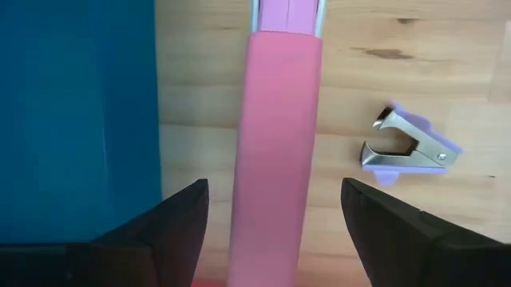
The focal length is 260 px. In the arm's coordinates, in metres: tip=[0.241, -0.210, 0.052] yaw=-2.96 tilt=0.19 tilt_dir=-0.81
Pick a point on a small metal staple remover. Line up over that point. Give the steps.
Small metal staple remover: at (430, 151)
Going straight down, the gripper lands at: (278, 183)
Error right in the picture ≈ 0.089 m
Error up in the picture ≈ 0.006 m
Picture right, in the arm's axes = (cos(yaw), sin(yaw)) = (cos(-2.96), sin(-2.96)) = (-0.984, -0.181)
Picture up, in the arm's axes = (-sin(yaw), cos(yaw)) = (0.181, -0.984)
Move = error right × picture right + error up × picture up = 0.089 × (-0.984, -0.181) + 0.006 × (0.181, -0.984) = (-0.086, -0.022) m
Goal = tip + move = (0.241, -0.210) + (-0.086, -0.022) = (0.155, -0.232) m
Length of the move = √((-0.086)² + (-0.022)²) = 0.089 m
Lined up already (within 0.02 m)? 0.089 ≥ 0.02, so no
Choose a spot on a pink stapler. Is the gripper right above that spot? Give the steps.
Pink stapler: at (278, 136)
Going straight down, the gripper lands at: (278, 183)
Error right in the picture ≈ -0.001 m
Error up in the picture ≈ 0.021 m
Picture right, in the arm's axes = (cos(yaw), sin(yaw)) = (cos(-2.96), sin(-2.96)) = (-0.984, -0.181)
Picture up, in the arm's axes = (-sin(yaw), cos(yaw)) = (0.181, -0.984)
Move = error right × picture right + error up × picture up = -0.001 × (-0.984, -0.181) + 0.021 × (0.181, -0.984) = (0.005, -0.020) m
Goal = tip + move = (0.241, -0.210) + (0.005, -0.020) = (0.246, -0.230) m
Length of the move = √(0.005² + (-0.020)²) = 0.021 m
Lined up (within 0.02 m)? 0.021 ≥ 0.02, so no
